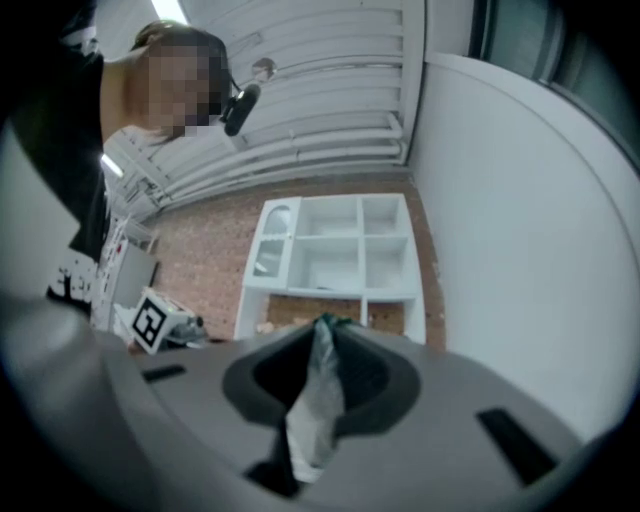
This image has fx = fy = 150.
Compute the depth of point <443, 278> in camera coordinates. Give it in m. Just the number.
0.884
Compute the depth of point <417, 248> in camera coordinates. Give it in m. Just the number.
1.043
Compute the depth of point <272, 276> in camera coordinates. Give it in m. Just the number.
0.819
